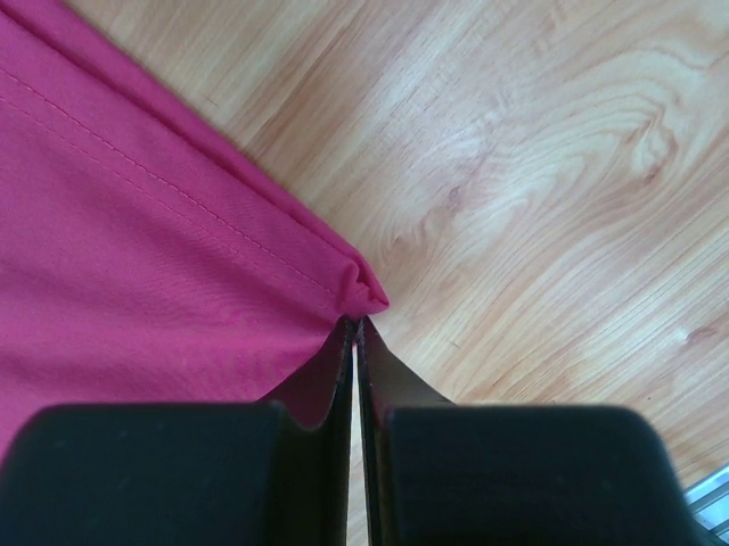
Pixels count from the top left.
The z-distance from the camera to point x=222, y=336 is 15 cm.
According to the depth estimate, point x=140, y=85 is 11 cm from the camera.
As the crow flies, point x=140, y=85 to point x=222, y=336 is 8 cm.
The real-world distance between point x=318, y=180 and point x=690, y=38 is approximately 11 cm.
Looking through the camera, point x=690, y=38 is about 12 cm away.
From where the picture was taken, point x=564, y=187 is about 14 cm away.
